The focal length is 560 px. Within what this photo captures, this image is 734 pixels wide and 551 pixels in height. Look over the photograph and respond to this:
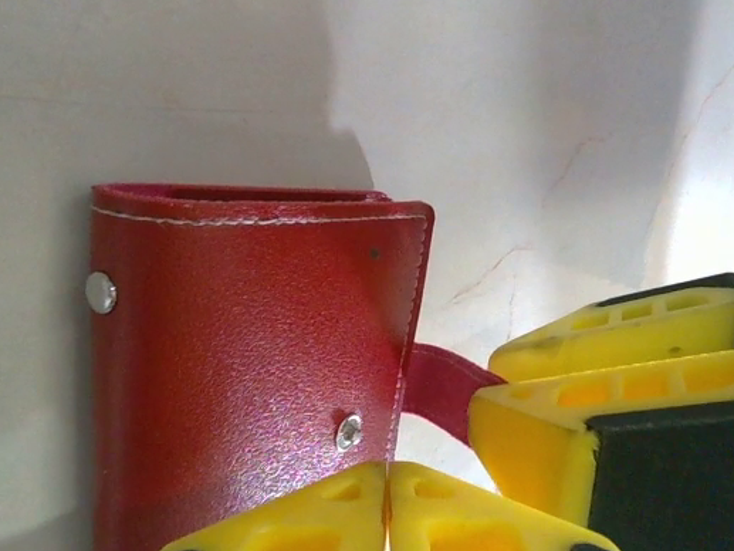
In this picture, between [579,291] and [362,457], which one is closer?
[362,457]

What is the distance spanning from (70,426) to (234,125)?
6.2 cm

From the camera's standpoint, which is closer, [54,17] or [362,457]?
[54,17]

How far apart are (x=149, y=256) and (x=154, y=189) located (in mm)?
17

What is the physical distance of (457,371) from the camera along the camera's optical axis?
0.141 meters

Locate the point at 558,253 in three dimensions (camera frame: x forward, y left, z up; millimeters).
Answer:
(219, -76, 9)

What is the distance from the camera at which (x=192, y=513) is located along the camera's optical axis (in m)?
0.100

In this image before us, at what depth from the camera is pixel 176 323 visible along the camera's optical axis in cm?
8.8

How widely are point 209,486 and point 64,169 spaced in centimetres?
5.9

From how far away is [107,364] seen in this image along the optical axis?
91 mm

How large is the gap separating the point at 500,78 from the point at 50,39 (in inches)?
4.65

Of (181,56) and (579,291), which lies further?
(579,291)

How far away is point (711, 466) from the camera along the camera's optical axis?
0.088m

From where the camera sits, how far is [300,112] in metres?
0.116

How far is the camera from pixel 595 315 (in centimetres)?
15.1

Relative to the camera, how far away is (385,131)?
0.441 feet

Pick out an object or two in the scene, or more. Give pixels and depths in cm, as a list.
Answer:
- card holder (236, 368): 9.7 cm

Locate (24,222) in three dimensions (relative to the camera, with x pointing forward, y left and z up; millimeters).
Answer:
(86, 52, 8)
